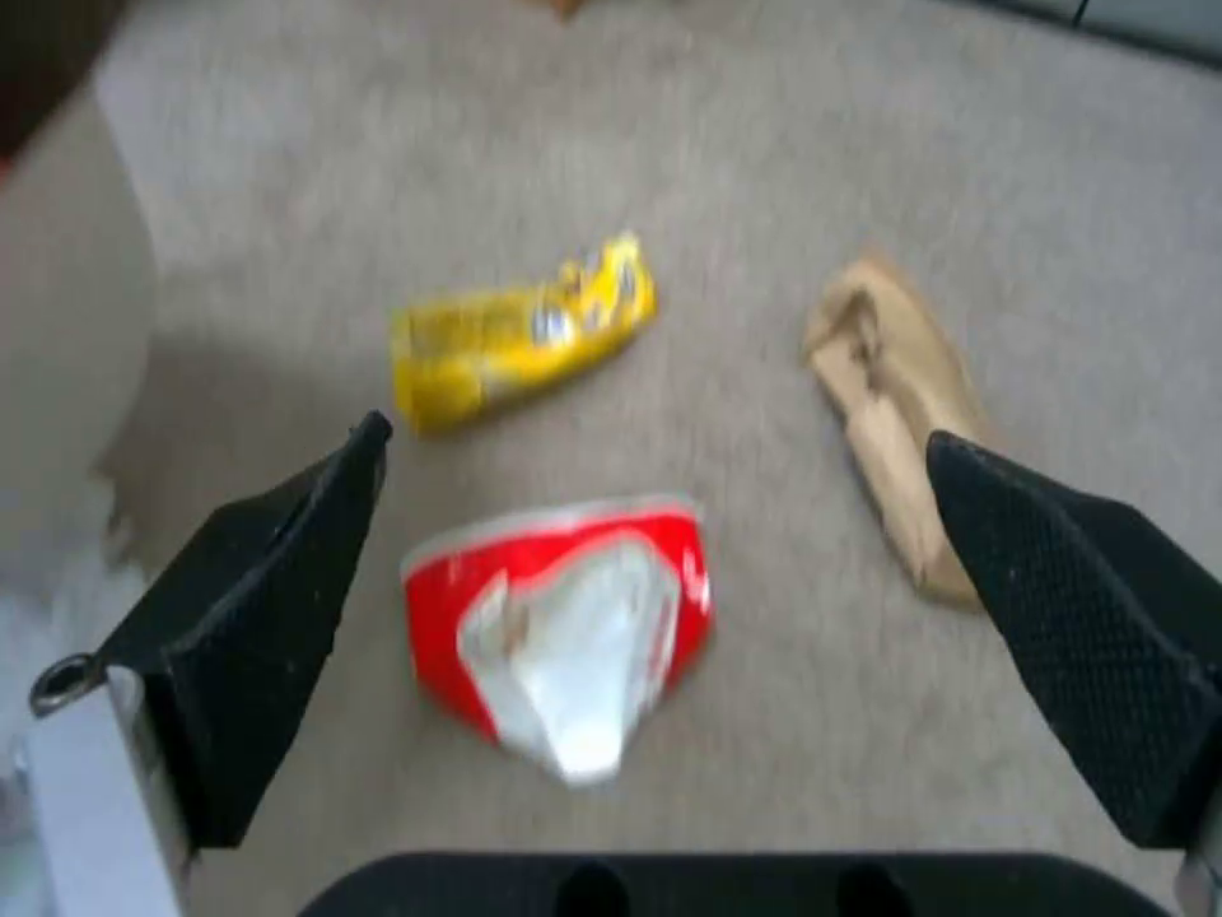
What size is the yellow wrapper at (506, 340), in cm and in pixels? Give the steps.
Actual size ~ 17.5 cm
Edge pixels: (394, 379), (655, 291)
Size in the image = sqrt((655 - 394)**2 + (379 - 291)**2) = 275 px
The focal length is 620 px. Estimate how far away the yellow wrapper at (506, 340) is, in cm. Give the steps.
Depth = focal length * actual size / size in the image = 620 * 17.5 / 275 = 39.5 cm
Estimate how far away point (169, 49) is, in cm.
57.6
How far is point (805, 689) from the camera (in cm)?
29.4
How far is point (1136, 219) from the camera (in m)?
0.525
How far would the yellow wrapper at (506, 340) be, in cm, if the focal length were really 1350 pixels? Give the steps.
Depth = focal length * actual size / size in the image = 1350 * 17.5 / 275 = 85.9 cm
